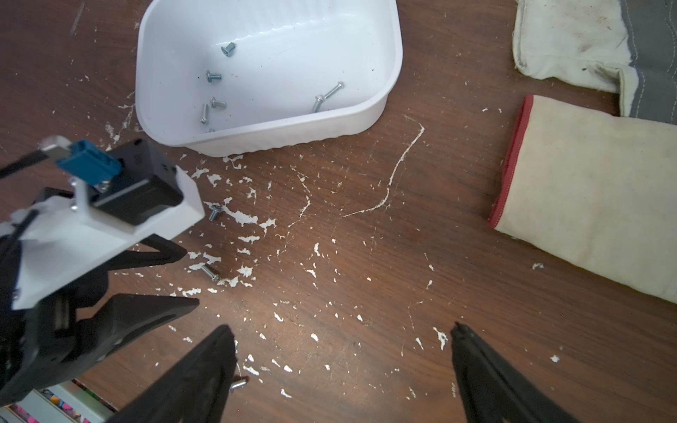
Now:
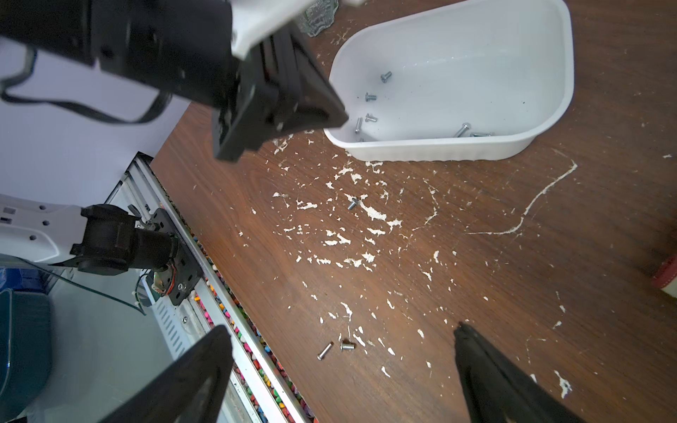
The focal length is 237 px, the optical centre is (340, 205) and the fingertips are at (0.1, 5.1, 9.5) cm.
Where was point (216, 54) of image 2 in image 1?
out of view
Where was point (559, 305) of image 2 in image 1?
[428, 265]
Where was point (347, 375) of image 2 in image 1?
[244, 415]
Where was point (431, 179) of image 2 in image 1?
[298, 165]
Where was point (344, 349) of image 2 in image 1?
[236, 388]
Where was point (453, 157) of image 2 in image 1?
[315, 136]
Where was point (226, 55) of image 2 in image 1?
out of view
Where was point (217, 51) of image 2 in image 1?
out of view
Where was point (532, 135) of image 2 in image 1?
[377, 101]
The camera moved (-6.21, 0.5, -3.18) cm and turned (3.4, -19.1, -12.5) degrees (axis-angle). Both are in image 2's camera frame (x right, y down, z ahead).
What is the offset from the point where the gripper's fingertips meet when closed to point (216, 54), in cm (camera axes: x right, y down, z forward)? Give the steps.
Match in image 1: out of view, so can't triangulate
Estimated depth ≈ 11.6 cm
Right of the camera ≈ -6.1 cm
Down from the camera ≈ -6.9 cm
From the fingertips = (right, down, depth) - fingertips = (-6.1, -6.9, 11.6) - (0.1, 5.1, 9.5) = (-6.2, -12.0, 2.1) cm
Is that point where the fingertips would close? no
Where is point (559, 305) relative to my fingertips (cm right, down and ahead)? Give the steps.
Match in image 1: (428, 265)
Lens distortion: small
Without the rotation = (428, 265) rotated by (-3.4, 19.1, 12.5) degrees = (516, 326)
Parallax in x = 516 - 559 = -43 px
Pixels from centre = 516 - 340 = 176 px
Depth = (focal length * move right - pixels from centre * move ahead) / parallax = (237 * (-6.21) - 176 * (-3.18)) / (-43) = (-1471.77 - (-559.68)) / (-43) = -912.09 / (-43) = 21.2 cm
Right of the camera ≈ 19.7 cm
Down from the camera ≈ 8.4 cm
From the fingertips = (right, down, depth) - fingertips = (19.7, 8.4, 21.2) - (0.1, 5.1, 9.5) = (19.6, 3.3, 11.7) cm
Is that point where the fingertips would close? no
